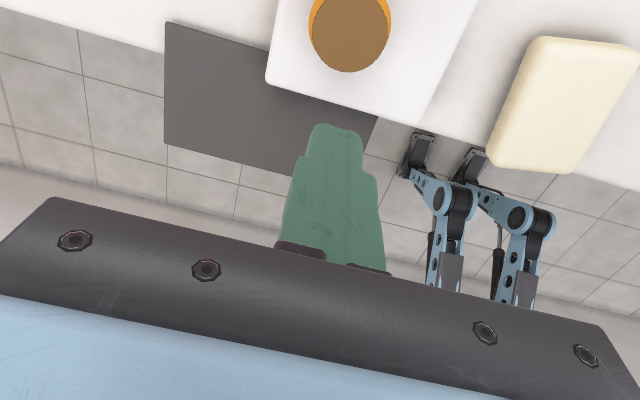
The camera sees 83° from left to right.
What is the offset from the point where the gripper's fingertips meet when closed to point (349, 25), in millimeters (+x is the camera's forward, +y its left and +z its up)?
(152, -20, 125)

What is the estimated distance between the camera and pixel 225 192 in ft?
5.095

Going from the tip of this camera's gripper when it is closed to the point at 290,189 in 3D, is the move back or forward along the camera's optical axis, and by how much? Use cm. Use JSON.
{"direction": "back", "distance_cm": 3.9}

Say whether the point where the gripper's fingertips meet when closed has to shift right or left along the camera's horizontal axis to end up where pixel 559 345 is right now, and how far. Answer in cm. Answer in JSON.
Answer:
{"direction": "right", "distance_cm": 4.0}

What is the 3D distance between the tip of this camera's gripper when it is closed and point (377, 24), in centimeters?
20.0

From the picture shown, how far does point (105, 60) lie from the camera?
1239 mm

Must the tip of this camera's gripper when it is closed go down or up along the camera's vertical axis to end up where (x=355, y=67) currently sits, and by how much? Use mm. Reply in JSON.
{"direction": "up", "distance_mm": 97}

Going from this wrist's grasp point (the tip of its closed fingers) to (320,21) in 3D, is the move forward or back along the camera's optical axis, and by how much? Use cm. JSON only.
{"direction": "forward", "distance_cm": 15.2}

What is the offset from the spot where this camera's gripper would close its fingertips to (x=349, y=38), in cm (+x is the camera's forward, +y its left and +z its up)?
(15.8, -2.0, 11.7)

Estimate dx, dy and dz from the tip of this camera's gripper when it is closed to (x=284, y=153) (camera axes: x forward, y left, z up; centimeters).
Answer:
(40.1, 6.0, 4.9)

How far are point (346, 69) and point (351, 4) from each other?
0.171 feet

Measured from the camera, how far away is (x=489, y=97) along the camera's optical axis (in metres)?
0.494

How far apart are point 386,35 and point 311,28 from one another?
0.229ft

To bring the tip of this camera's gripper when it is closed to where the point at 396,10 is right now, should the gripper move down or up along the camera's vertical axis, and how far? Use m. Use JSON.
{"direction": "up", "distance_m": 0.175}

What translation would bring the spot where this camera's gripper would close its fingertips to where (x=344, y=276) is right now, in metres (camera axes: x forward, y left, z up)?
(-0.085, 0.001, -0.036)

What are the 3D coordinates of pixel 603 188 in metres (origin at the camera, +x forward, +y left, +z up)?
(1.429, -1.124, 0.046)

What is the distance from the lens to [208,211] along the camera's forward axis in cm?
162.4

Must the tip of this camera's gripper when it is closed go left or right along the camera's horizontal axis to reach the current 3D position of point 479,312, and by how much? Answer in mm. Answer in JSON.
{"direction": "right", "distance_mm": 25}

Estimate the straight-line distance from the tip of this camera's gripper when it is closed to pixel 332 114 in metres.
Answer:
0.372

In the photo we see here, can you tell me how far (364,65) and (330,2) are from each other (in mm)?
59
